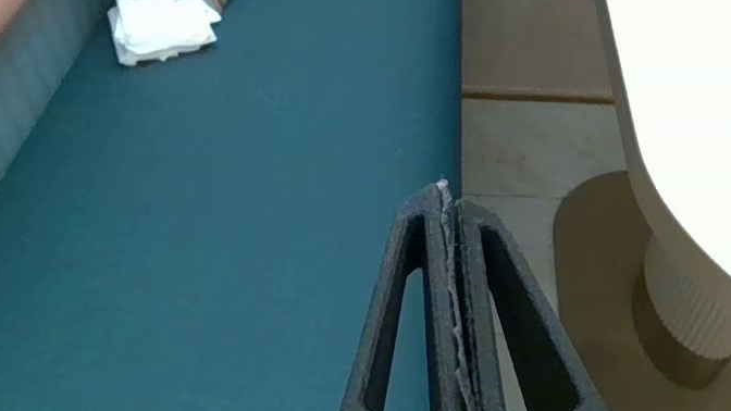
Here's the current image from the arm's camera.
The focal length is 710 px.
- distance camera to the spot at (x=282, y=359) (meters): 0.646
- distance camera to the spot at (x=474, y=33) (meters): 1.615
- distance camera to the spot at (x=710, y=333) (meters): 1.004
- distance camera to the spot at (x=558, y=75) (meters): 1.685
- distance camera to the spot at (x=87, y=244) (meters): 0.754
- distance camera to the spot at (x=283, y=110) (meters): 0.898
